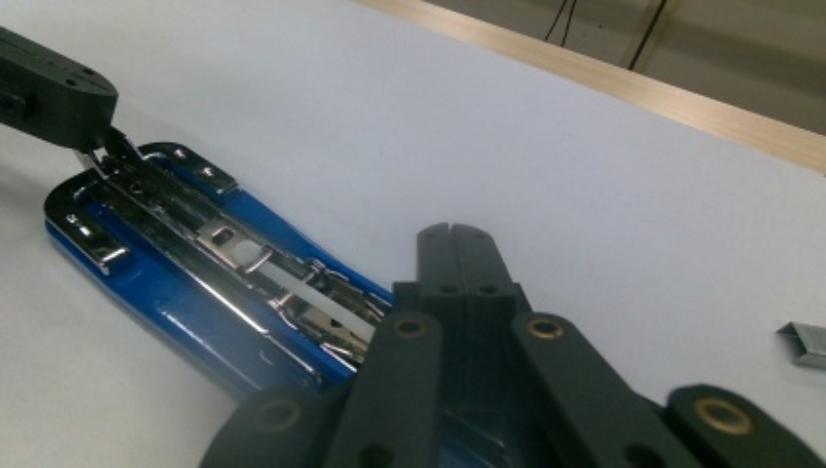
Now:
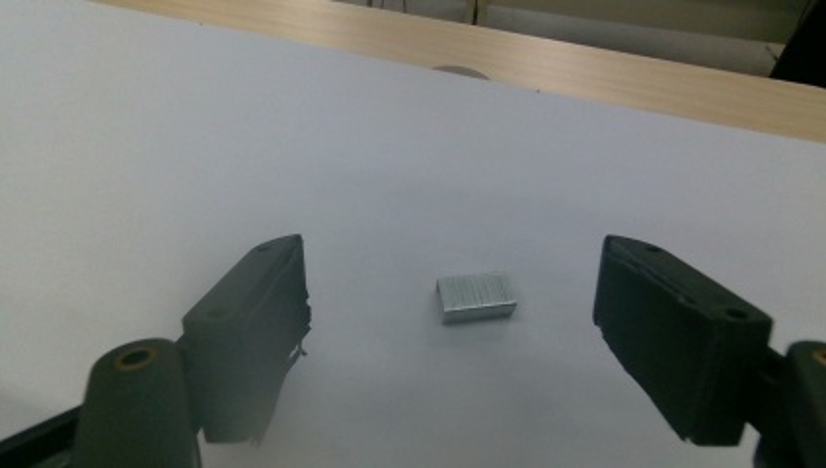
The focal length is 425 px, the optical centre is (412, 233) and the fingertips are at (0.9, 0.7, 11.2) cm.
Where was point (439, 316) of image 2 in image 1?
[788, 356]
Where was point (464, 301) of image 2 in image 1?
[824, 348]
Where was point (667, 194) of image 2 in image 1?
out of view
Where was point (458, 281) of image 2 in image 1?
[816, 330]
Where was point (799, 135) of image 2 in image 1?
out of view
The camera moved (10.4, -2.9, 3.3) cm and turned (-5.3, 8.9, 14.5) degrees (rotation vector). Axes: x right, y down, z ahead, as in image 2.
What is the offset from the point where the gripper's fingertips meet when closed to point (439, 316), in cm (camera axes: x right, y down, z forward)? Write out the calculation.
Same point in image 1: (788, 356)
Lens distortion: small
Corrected for the turn = (788, 356) rotated by (5.3, -8.9, -14.5) degrees = (692, 226)
Parallax in x = 692 − 439 = 253 px
Pixels from centre = 692 − 412 = 280 px
Depth = (focal length × move right − pixels from centre × move ahead) ÷ parallax = (425 × 10.4 − 280 × 3.3) ÷ 253 = (4420 − 924) ÷ 253 = 3496 ÷ 253 = 13.8 cm
Right of the camera = (x − centre x) × depth ÷ focal length = (439 − 412) × 13.8 ÷ 425 = 0.9 cm
Down from the camera = (y − centre y) × depth ÷ focal length = (316 − 233) × 13.8 ÷ 425 = 2.7 cm
Offset = (right, down, depth) − fingertips = (0.9, 2.7, 13.8) − (0.9, 0.7, 11.2) = (0.0, 2.0, 2.6) cm
Between the fingers? no
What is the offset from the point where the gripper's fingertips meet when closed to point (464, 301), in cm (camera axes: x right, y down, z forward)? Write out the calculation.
Same point in image 1: (824, 348)
Lens distortion: small
Corrected for the turn = (824, 348) rotated by (5.3, -8.9, -14.5) degrees = (718, 211)
Parallax in x = 718 − 464 = 254 px
Pixels from centre = 718 − 412 = 306 px
Depth = (focal length × move right − pixels from centre × move ahead) ÷ parallax = (425 × 10.4 − 306 × 3.3) ÷ 254 = (4420 − 1009.8) ÷ 254 = 3410.2 ÷ 254 = 13.4 cm
Right of the camera = (x − centre x) × depth ÷ focal length = (464 − 412) × 13.4 ÷ 425 = 1.6 cm
Down from the camera = (y − centre y) × depth ÷ focal length = (301 − 233) × 13.4 ÷ 425 = 2.1 cm
Offset = (right, down, depth) − fingertips = (1.6, 2.1, 13.4) − (0.9, 0.7, 11.2) = (0.7, 1.4, 2.2) cm
Between the fingers? no
